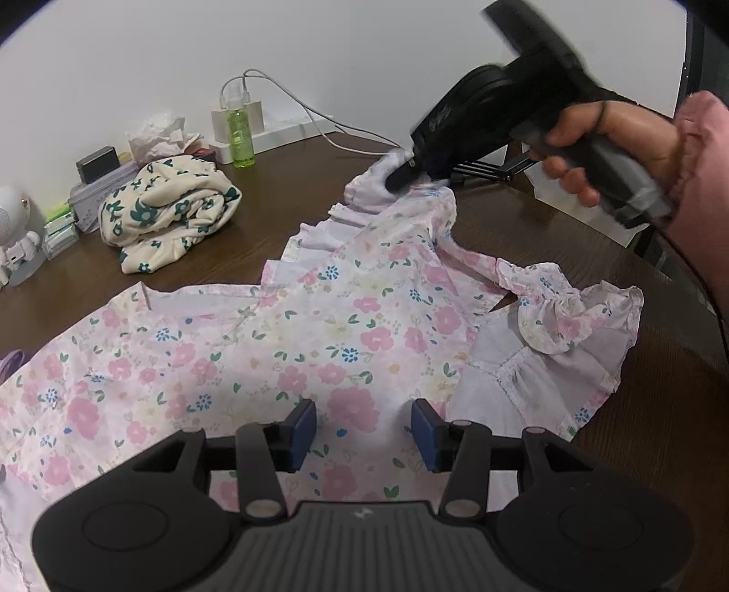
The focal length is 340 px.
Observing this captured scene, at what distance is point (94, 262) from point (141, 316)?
17.9 cm

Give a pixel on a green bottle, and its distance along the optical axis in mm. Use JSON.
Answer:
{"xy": [240, 132], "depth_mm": 404}

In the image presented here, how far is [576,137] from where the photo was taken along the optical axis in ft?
0.492

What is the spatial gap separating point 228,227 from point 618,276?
38.7 cm

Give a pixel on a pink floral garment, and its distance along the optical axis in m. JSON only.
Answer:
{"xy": [319, 337], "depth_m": 0.194}

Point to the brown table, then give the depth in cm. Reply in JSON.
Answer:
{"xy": [283, 191], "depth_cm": 35.7}

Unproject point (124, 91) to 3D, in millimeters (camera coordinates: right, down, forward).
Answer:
(-345, -344, 302)

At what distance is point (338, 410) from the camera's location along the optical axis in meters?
0.165

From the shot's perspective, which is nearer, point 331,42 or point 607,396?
point 607,396

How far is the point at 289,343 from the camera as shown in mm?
189

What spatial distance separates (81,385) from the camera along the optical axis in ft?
0.515

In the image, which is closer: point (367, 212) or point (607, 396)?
point (607, 396)

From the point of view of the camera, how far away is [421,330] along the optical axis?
0.191 m

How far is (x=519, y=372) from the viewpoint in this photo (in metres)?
0.185

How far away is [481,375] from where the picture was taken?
18.3 cm

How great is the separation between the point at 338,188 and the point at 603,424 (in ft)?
1.114

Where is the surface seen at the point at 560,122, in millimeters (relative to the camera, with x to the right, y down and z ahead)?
(117, -125, 151)

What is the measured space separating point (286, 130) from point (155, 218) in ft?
1.101

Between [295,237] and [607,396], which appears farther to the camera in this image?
[295,237]

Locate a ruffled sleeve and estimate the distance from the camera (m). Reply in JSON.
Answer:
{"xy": [565, 314], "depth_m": 0.186}

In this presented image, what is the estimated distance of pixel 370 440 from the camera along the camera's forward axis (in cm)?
15.7
